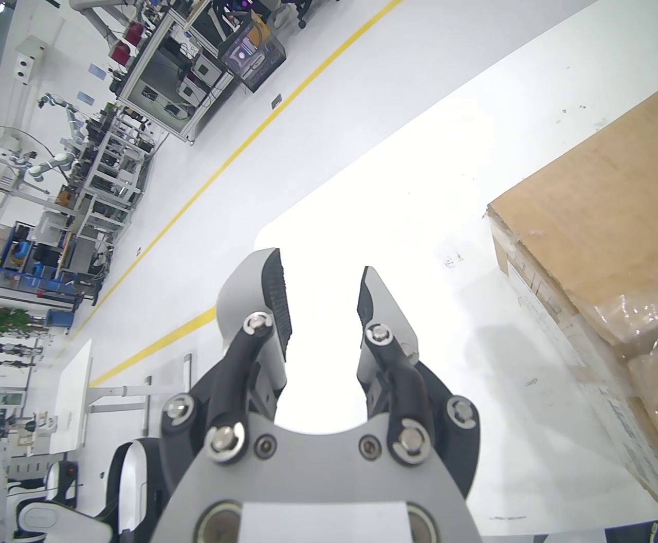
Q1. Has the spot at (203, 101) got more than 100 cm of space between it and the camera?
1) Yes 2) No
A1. 1

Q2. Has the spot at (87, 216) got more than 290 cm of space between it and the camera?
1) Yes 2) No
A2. 1

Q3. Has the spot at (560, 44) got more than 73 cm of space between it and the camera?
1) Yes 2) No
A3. 2

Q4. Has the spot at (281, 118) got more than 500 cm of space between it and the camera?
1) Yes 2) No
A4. 2

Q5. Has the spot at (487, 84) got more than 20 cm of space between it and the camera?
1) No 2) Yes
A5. 2

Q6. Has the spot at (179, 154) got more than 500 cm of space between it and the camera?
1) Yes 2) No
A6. 2

